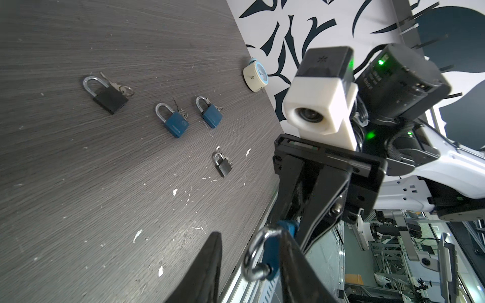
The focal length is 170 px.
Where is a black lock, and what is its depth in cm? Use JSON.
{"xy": [223, 165], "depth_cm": 38.2}
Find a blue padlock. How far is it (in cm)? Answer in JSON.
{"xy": [211, 115], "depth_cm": 38.7}
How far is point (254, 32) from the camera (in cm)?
68.5
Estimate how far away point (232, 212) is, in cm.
37.8
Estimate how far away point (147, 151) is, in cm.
27.3
